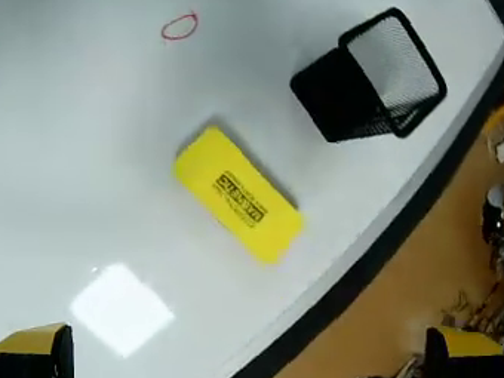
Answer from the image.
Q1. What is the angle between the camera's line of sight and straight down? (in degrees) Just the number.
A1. 15

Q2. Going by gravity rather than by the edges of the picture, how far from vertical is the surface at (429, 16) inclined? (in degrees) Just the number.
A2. 90

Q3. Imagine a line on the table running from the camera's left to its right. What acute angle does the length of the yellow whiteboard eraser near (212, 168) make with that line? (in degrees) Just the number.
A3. 46

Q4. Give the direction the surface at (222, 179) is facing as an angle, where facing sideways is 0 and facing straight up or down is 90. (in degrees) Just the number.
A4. 86

